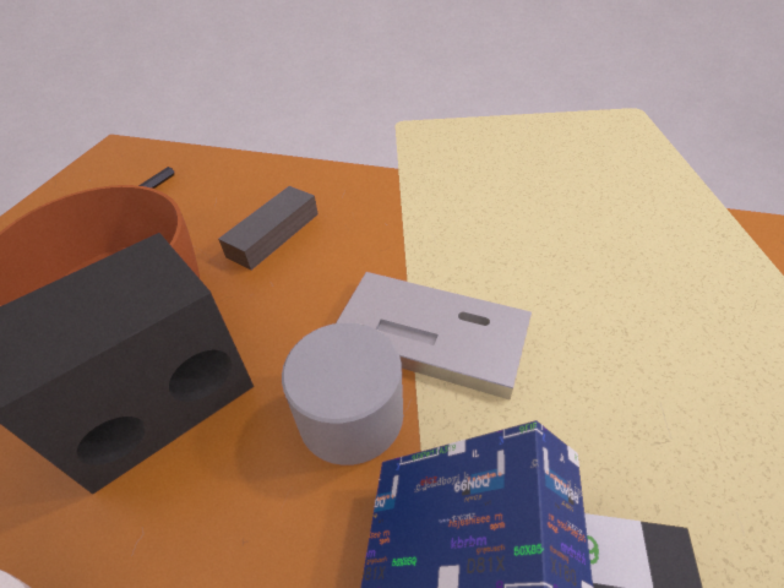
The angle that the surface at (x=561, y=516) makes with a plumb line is 42 deg.
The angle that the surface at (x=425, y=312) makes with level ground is 0 deg.
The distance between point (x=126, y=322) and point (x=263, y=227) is 15.5 centimeters.
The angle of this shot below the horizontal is 47 deg.
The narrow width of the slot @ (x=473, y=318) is 0.7 centimeters.
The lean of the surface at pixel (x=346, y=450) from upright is 0 deg.
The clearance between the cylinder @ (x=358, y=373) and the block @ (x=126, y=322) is 3.2 centimeters.
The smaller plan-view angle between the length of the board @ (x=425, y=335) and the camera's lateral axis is 21 deg.
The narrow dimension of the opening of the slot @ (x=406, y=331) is 0.9 centimeters.
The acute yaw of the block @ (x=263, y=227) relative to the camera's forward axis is 36 deg.
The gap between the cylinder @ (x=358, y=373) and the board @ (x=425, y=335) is 0.9 centimeters.
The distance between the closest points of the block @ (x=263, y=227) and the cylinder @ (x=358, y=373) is 11.2 centimeters.
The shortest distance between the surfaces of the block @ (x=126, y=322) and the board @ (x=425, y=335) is 5.0 centimeters.
